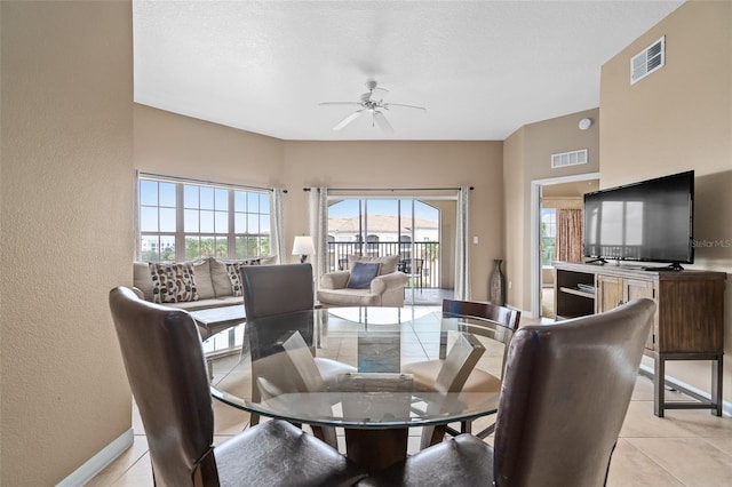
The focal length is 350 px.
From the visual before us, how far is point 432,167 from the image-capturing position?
5.93 m

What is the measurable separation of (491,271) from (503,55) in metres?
3.62

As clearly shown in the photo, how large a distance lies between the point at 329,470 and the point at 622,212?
3.03m

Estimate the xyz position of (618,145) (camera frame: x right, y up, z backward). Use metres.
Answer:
(2.33, 0.90, -3.20)

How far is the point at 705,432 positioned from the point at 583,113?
12.7ft

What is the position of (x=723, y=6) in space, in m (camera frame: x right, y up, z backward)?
(2.32, 1.54, -2.25)

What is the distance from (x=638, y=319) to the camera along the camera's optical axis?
705 mm

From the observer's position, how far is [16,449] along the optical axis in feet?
4.32

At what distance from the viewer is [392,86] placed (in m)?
3.77

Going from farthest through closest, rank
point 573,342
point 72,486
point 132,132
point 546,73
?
point 546,73, point 132,132, point 72,486, point 573,342

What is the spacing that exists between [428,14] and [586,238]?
2.44 m

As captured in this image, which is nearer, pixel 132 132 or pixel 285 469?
pixel 285 469

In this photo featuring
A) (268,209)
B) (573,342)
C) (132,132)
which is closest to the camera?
(573,342)

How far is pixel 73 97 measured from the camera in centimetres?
162

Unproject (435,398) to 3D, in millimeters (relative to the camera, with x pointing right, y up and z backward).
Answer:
(249, -559, -1248)

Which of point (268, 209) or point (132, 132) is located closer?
point (132, 132)

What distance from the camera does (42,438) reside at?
1418mm

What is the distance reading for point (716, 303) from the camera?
7.32 ft

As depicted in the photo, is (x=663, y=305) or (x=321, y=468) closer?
(x=321, y=468)

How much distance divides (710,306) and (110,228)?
365cm

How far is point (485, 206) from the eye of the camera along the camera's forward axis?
5902 millimetres

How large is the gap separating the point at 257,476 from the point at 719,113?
331 cm

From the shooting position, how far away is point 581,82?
371 cm
